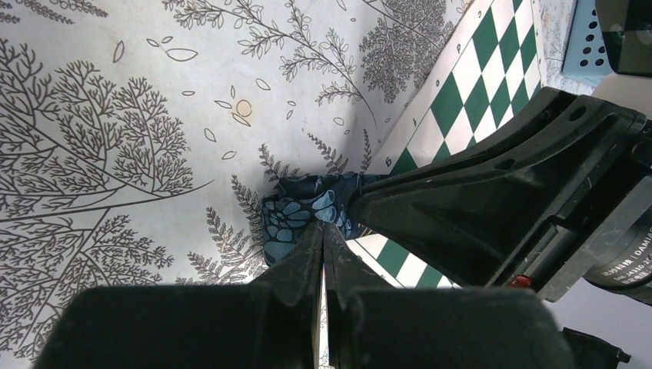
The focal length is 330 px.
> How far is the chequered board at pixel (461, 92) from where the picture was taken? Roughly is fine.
27 cm
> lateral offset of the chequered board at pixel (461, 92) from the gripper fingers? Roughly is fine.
11 cm right
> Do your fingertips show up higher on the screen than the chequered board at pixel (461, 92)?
no
